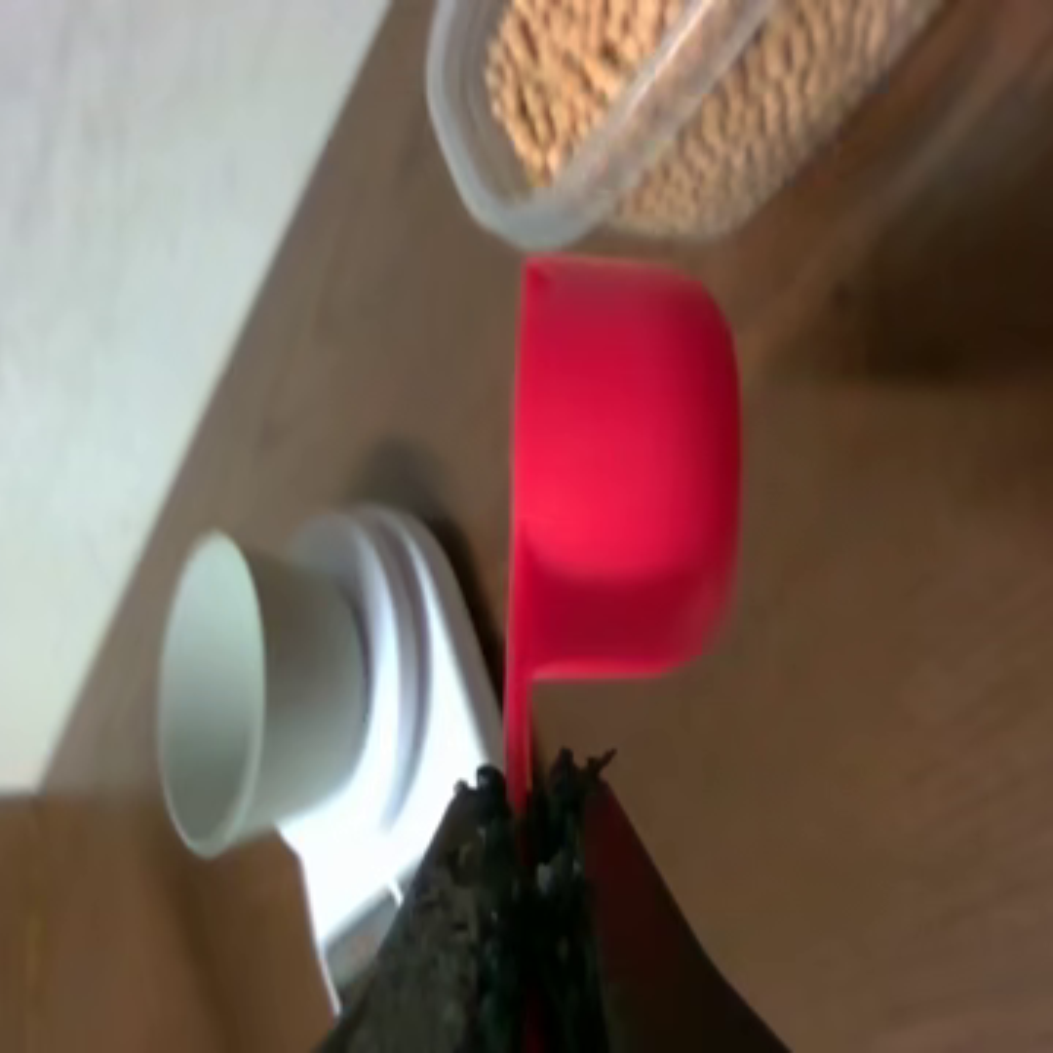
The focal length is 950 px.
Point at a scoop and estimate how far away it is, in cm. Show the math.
Pixel: (627, 408)
Opposite edges: (512, 531), (734, 538)
Apparent size = √((734 − 512)² + (538 − 531)²) = 222 px
Actual size ≈ 2.4 cm
Distance = focal length × actual size ÷ apparent size = 950 × 2.4 ÷ 222 = 10.3 cm
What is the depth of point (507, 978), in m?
0.07
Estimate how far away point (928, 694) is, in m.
0.22
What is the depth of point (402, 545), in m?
0.37
